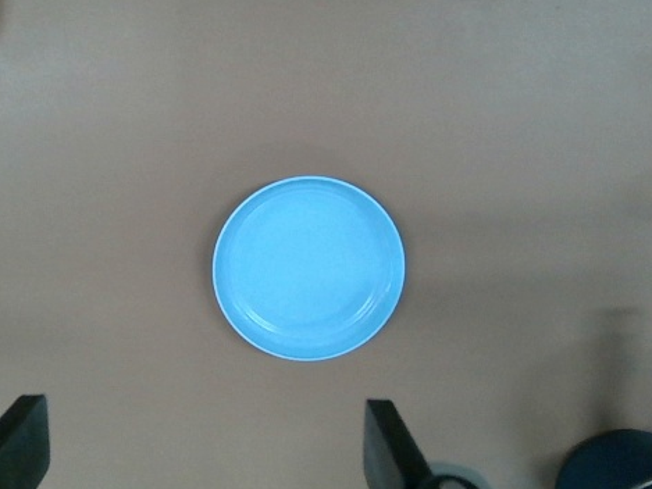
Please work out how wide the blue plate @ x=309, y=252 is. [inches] Just about 7.8 in.
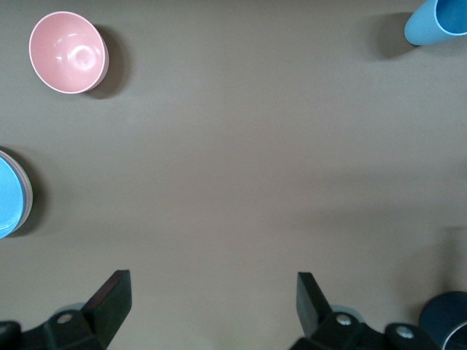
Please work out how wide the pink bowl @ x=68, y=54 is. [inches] Just about 5.2 in.
